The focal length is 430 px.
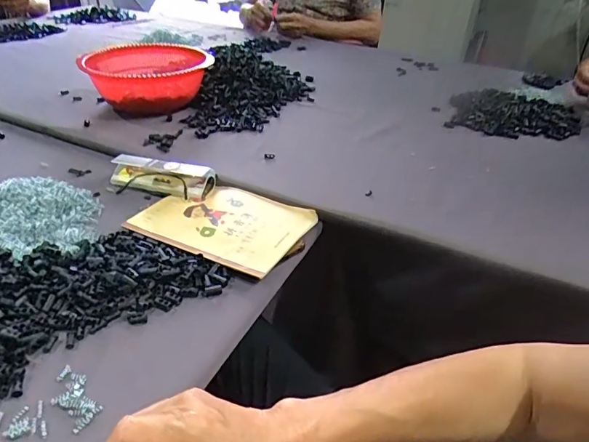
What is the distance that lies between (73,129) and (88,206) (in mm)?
275

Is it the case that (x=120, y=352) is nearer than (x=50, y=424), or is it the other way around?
(x=50, y=424)

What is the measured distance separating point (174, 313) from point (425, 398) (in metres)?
0.254

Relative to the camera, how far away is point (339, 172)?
0.704m

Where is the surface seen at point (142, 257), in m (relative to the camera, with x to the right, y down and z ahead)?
(-0.174, 0.042, 0.495)

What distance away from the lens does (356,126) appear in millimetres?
890

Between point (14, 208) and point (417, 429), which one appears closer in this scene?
point (417, 429)

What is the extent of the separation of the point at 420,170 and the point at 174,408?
1.788 ft

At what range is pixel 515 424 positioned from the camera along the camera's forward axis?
33.5 cm

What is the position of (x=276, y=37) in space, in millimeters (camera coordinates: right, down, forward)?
(-63, -647, 1525)

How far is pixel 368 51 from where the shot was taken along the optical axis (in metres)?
1.292

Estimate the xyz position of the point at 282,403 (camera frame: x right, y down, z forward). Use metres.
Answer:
(-0.009, 0.134, 0.318)

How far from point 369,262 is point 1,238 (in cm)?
46.1

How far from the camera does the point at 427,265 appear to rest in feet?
1.787

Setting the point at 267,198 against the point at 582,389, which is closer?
the point at 582,389

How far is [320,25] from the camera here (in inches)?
59.44

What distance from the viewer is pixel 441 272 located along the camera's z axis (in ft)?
1.771

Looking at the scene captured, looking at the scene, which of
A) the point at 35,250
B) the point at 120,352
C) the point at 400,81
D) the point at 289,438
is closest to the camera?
the point at 289,438

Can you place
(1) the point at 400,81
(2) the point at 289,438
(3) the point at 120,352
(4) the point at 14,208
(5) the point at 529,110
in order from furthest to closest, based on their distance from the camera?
(1) the point at 400,81
(5) the point at 529,110
(4) the point at 14,208
(3) the point at 120,352
(2) the point at 289,438

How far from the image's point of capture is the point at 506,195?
708mm

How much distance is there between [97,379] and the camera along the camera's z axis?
0.375 m

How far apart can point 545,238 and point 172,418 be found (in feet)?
2.240

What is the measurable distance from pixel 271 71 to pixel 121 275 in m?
0.665
